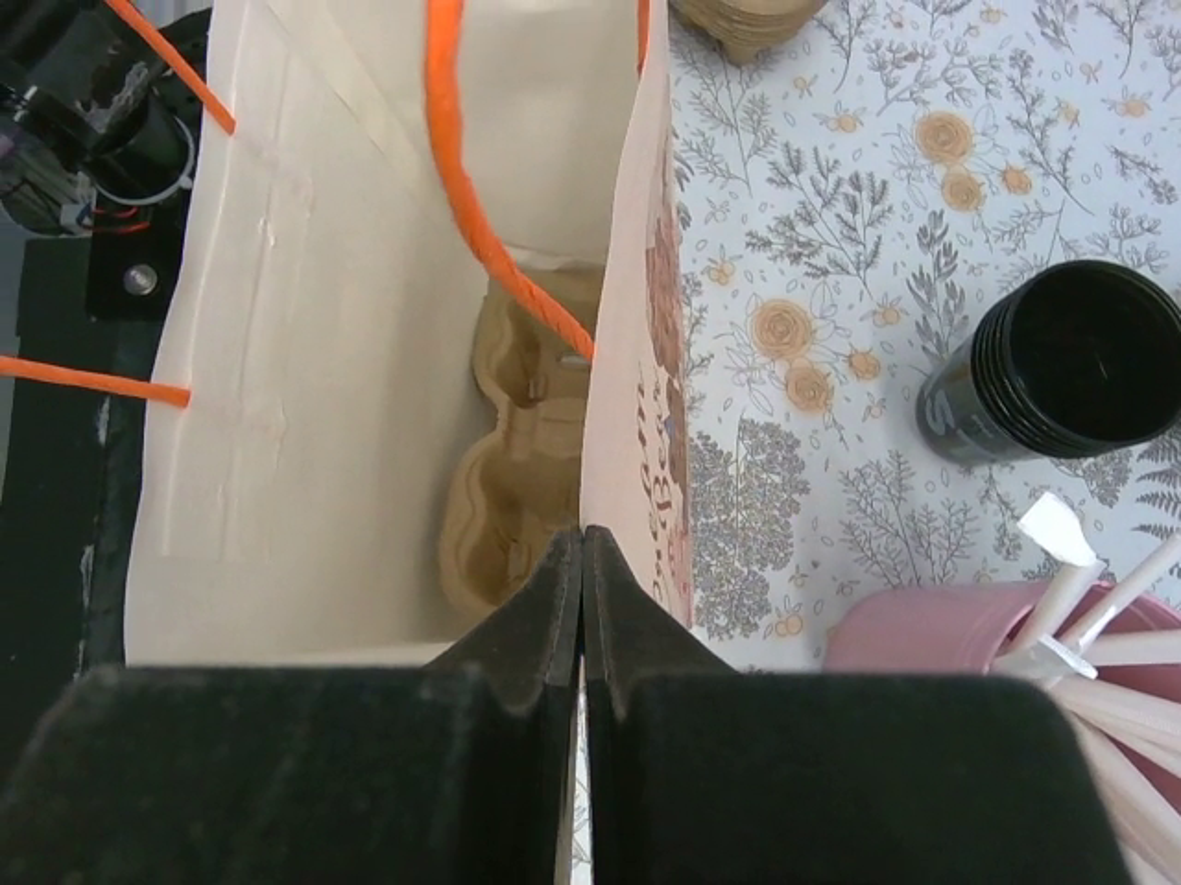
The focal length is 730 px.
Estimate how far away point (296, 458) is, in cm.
22.9
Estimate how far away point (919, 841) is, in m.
0.030
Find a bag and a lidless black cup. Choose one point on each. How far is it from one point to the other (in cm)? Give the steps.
Bag: at (329, 295), depth ≈ 24.6 cm
Lidless black cup: at (1067, 369), depth ≈ 38.4 cm
Difference across the image ≈ 34.4 cm
Depth difference = 38.4 - 24.6 = 13.8 cm
Distance = √(difference across the image² + depth difference²) = √(34.4² + 13.8²) = 37.1 cm
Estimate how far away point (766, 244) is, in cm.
46.3
